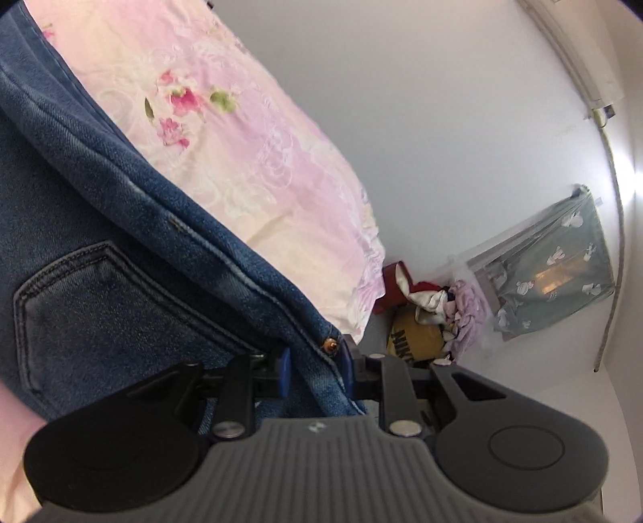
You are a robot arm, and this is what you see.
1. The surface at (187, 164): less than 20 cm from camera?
no
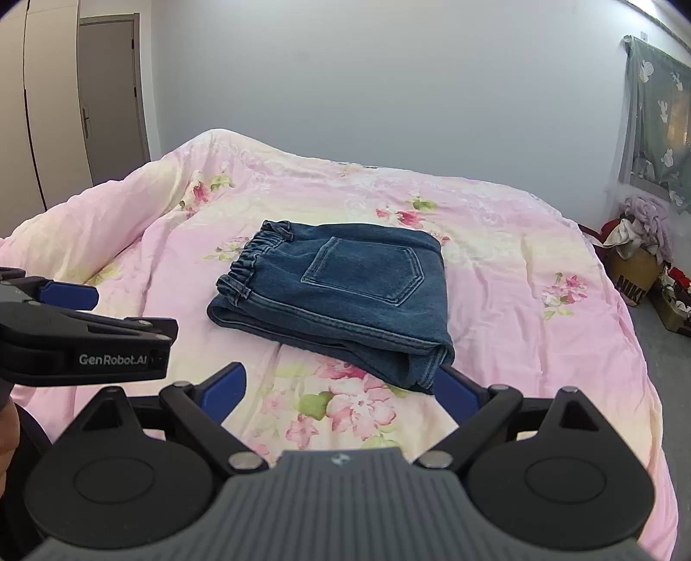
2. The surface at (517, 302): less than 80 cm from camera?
yes
